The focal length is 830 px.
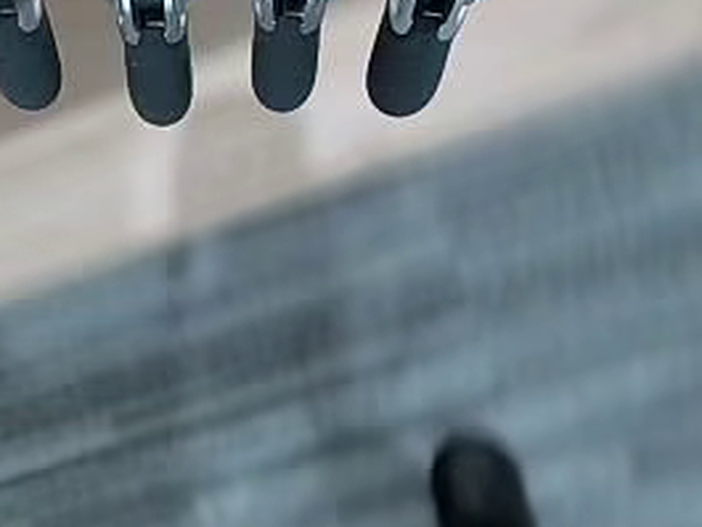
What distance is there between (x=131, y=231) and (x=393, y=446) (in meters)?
0.259

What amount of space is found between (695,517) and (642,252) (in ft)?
0.623

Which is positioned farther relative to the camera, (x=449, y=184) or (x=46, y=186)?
(x=449, y=184)

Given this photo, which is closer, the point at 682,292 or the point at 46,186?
the point at 46,186

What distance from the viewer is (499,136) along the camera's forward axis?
696 millimetres

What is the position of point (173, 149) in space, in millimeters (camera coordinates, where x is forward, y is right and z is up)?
(630, -133, 87)

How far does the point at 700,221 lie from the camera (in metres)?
0.694

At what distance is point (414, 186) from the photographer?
0.689 m

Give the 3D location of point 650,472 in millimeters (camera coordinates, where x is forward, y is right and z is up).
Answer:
(672, 204, -150)

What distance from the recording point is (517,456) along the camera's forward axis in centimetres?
67.1

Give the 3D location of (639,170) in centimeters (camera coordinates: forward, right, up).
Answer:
(69.6, 20.1, 6.6)

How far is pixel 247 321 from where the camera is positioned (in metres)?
0.676

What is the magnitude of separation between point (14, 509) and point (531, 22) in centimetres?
53.9

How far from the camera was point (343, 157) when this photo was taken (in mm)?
635

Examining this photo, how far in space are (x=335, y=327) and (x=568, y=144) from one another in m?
0.217

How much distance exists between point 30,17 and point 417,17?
0.069m

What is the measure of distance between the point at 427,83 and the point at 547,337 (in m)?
0.525

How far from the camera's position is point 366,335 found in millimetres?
677

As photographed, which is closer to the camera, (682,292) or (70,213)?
(70,213)

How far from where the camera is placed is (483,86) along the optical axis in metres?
0.638

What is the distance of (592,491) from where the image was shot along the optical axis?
26.36 inches
